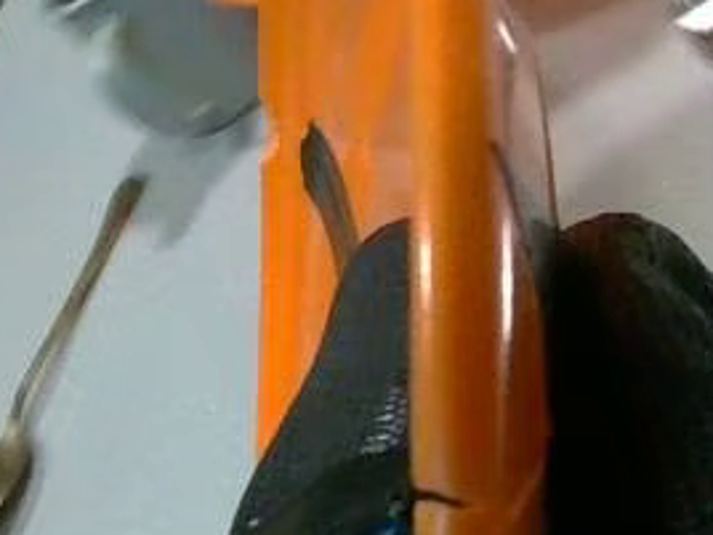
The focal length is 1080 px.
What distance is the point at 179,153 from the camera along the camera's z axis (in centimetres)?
45.5

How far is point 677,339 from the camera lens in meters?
0.07

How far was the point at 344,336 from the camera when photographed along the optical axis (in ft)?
0.24

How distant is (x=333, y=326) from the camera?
7.9 centimetres

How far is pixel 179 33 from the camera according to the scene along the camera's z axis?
406mm

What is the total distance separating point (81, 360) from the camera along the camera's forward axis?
0.41 m

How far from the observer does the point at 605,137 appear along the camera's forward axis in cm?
28.5

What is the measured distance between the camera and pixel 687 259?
8.4 centimetres
